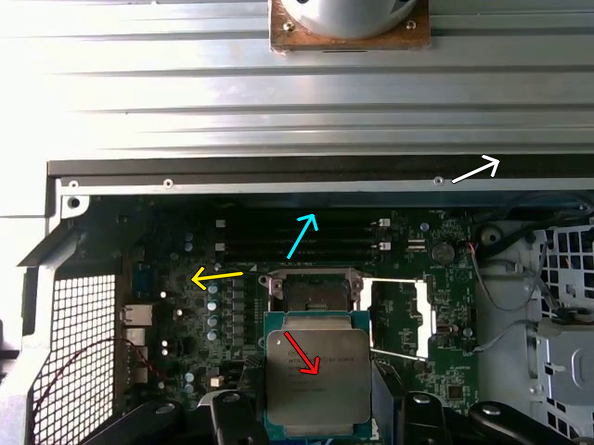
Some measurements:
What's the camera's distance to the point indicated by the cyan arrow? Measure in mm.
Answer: 340 mm.
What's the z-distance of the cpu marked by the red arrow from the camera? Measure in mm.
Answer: 152 mm.
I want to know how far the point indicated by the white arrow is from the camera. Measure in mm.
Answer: 189 mm.
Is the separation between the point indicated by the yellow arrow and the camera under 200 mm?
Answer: No.
